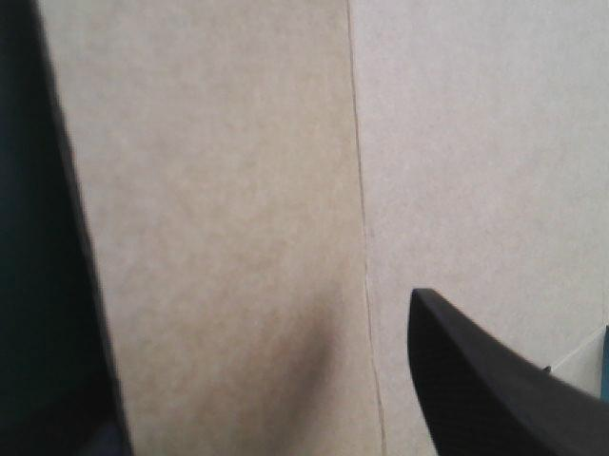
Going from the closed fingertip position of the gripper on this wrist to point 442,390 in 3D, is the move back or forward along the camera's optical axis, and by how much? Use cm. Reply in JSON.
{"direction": "back", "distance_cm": 2.4}

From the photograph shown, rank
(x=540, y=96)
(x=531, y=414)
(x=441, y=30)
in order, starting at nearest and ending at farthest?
(x=531, y=414)
(x=441, y=30)
(x=540, y=96)

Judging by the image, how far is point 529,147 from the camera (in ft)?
0.726

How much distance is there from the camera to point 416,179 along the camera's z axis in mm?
181

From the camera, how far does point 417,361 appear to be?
4.39 inches

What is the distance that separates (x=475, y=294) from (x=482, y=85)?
0.091 meters

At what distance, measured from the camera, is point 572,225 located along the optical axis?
25.4 cm

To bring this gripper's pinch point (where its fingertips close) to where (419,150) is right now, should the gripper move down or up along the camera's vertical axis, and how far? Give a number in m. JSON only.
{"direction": "up", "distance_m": 0.052}

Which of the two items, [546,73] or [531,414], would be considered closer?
[531,414]

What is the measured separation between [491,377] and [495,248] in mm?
150

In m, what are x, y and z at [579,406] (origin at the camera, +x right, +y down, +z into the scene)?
(0.040, 0.029, 0.068)

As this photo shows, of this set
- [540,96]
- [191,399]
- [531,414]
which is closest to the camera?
[531,414]

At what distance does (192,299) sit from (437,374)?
2.08 inches

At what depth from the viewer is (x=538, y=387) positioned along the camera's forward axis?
7.4 centimetres

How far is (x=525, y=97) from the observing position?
8.46 inches

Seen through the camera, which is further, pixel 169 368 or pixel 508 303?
pixel 508 303

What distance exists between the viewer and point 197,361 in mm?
89

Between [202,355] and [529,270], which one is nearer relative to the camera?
[202,355]

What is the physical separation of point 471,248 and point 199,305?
0.149 m

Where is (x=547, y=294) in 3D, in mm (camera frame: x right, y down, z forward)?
(128, 46, 246)

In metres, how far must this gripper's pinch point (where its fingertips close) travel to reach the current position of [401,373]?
0.085

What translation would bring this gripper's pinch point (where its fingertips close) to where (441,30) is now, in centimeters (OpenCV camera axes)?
(5.1, -9.7, 5.9)

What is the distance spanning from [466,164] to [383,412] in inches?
4.14

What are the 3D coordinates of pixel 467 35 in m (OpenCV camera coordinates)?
(0.066, -0.067, 0.188)

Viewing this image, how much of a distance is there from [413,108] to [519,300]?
11.9 centimetres

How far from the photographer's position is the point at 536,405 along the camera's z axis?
0.068 m

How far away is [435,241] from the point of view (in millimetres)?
191
